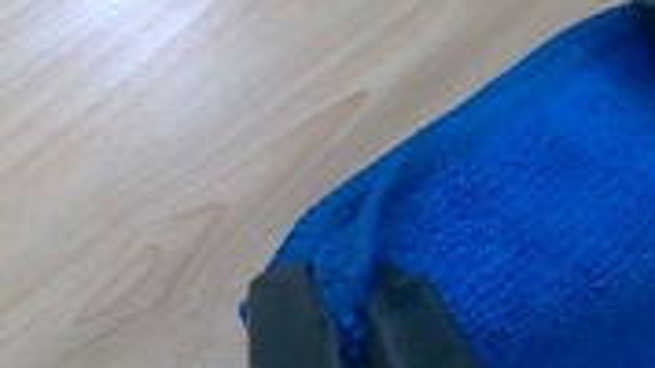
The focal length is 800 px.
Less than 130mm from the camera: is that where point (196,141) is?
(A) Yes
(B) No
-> B
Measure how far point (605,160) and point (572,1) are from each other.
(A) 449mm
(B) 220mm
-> B
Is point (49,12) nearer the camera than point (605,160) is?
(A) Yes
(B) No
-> B
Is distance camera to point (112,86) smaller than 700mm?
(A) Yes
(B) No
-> A
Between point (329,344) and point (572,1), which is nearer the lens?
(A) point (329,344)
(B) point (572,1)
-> A
